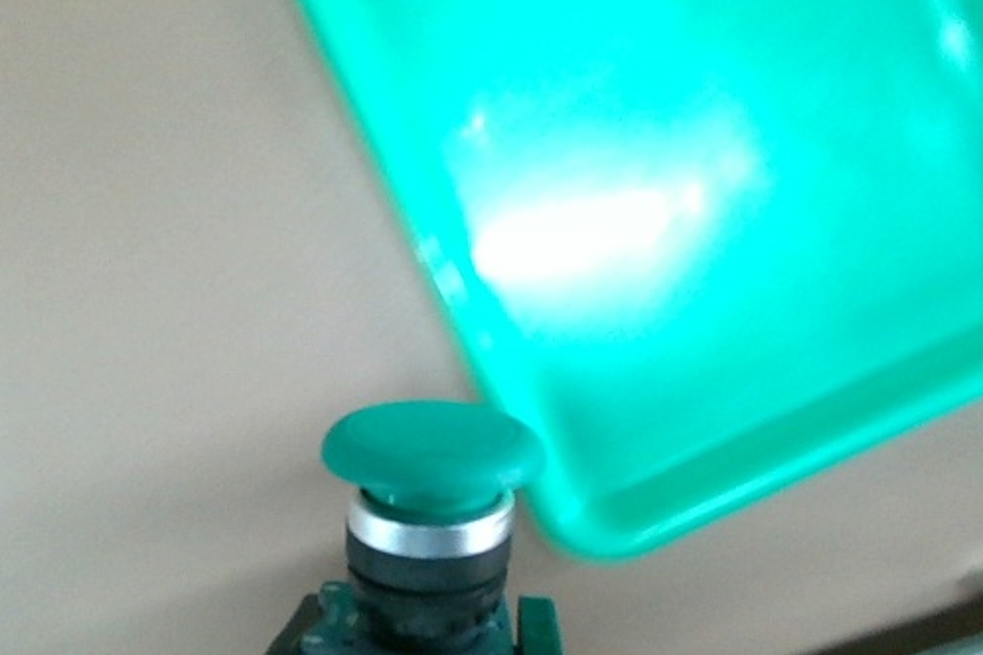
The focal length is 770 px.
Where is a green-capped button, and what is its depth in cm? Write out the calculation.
Position in the image: (433, 460)
Edge pixels: (324, 462), (541, 462)
Size in the image = 541 - 324 = 217 px
Actual size: about 3.9 cm
Distance from the camera = focal length * actual size / size in the image = 770 * 3.9 / 217 = 13.8 cm
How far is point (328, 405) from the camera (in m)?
0.305
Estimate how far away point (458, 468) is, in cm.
13.1
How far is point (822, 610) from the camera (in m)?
0.308
